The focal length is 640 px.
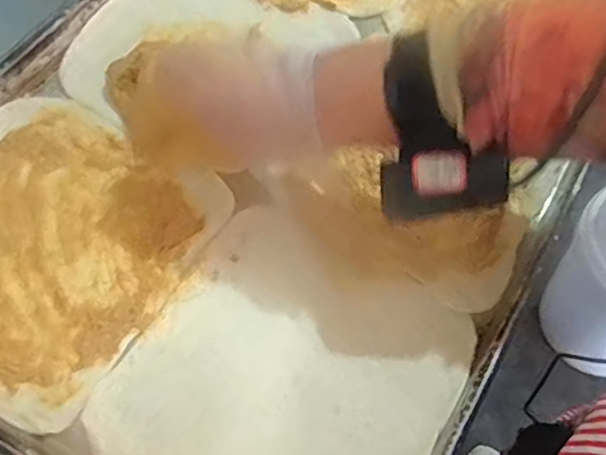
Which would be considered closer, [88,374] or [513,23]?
[513,23]

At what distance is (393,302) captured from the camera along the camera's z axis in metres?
0.411

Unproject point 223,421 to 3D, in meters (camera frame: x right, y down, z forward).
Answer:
(-0.044, 0.113, 0.372)

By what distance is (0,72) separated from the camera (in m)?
0.493

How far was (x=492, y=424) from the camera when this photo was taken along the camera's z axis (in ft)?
4.131

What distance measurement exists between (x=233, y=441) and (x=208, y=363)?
0.164ft

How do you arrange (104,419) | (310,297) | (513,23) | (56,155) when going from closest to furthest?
(513,23) < (104,419) < (310,297) < (56,155)

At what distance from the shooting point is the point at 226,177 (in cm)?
46.0

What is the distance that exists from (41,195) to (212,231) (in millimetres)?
119

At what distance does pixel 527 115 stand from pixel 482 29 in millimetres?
49

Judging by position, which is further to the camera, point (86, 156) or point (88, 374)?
point (86, 156)

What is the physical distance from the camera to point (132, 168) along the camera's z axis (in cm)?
46.6

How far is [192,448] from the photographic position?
1.191 ft

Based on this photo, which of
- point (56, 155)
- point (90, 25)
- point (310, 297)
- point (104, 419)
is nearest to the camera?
point (104, 419)

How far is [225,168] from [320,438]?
0.651ft

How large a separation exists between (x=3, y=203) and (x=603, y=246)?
973 millimetres

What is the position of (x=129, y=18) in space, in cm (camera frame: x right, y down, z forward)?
(-13.8, -16.8, 54.9)

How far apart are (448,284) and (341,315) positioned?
0.073 m

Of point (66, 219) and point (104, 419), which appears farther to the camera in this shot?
point (66, 219)

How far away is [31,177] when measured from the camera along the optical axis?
0.462 meters

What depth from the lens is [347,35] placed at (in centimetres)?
53.7

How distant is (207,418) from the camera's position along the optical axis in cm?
37.2

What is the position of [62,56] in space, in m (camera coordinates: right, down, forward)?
(-0.183, -0.131, 0.527)
